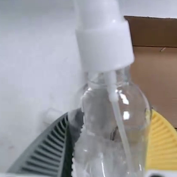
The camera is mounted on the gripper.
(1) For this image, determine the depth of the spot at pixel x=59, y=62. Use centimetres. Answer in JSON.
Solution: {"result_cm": 29.3}
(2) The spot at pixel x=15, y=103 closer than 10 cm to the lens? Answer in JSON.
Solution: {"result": false}
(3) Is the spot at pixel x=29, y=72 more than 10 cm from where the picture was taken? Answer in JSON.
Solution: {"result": true}
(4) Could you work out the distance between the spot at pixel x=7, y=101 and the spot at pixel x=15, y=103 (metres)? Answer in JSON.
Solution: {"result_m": 0.012}
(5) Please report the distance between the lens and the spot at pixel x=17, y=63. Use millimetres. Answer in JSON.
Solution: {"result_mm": 291}
